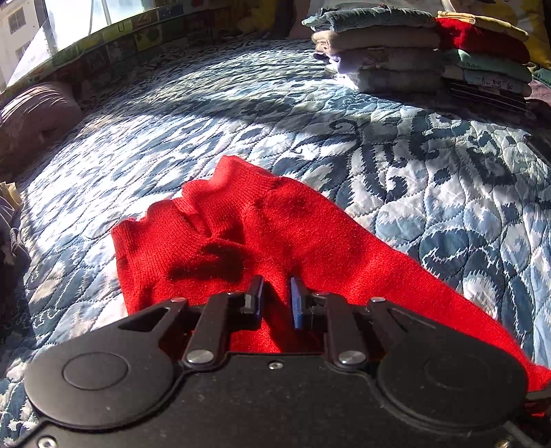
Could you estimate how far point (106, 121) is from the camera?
0.63 metres

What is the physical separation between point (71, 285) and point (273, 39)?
4.787ft

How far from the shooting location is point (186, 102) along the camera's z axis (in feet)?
1.72

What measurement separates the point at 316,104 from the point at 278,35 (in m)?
1.20

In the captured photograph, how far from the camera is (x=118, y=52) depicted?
3.391 ft

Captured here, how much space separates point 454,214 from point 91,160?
0.60 m

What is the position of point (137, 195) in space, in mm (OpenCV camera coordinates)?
(-171, -33, 282)

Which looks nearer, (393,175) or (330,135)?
(393,175)

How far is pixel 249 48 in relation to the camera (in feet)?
3.44

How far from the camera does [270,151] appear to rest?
30.6cm

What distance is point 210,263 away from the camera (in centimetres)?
16.3

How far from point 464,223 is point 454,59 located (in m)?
0.36

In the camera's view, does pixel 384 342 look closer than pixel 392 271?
Yes

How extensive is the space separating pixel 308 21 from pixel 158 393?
585 millimetres

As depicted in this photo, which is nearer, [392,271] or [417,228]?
[392,271]

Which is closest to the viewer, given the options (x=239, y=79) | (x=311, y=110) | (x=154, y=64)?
(x=311, y=110)

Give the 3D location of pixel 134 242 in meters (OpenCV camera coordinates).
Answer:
(-0.122, 0.017, 0.196)

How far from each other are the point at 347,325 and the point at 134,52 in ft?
5.56

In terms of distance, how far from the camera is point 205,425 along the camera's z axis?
3.9 cm

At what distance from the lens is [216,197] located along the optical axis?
223 mm

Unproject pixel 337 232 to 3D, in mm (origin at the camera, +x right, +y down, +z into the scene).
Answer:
(43, 7, 180)

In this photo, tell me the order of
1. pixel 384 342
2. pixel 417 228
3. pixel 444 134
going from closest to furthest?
pixel 384 342, pixel 417 228, pixel 444 134

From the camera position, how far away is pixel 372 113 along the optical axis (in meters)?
0.35
